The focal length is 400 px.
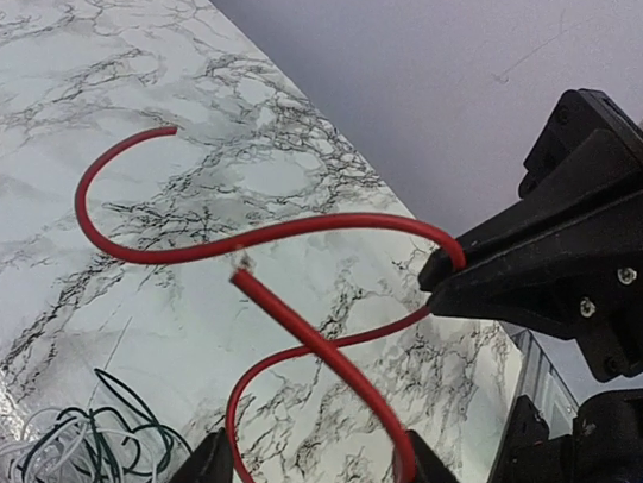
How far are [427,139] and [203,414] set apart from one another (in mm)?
387

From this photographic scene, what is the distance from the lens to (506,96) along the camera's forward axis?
0.395 metres

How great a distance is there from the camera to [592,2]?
0.302 metres

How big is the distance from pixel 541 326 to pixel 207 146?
28.5 centimetres

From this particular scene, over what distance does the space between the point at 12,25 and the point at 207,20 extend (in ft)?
0.805

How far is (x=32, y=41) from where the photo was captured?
0.265m

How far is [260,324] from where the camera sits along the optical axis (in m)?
0.261

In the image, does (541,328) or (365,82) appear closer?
(541,328)

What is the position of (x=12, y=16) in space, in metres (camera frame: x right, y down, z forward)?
(-0.295, -0.218, 0.263)

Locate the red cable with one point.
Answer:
(313, 352)

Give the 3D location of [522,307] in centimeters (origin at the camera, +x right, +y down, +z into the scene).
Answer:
(6.3, 2.0, 11.3)

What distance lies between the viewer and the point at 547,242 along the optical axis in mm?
94

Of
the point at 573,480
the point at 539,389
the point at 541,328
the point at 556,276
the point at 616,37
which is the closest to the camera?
the point at 556,276

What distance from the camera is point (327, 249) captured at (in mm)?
339

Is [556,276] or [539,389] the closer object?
[556,276]

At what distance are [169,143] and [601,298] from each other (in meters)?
0.302

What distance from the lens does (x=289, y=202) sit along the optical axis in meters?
0.343

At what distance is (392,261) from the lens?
38.4cm
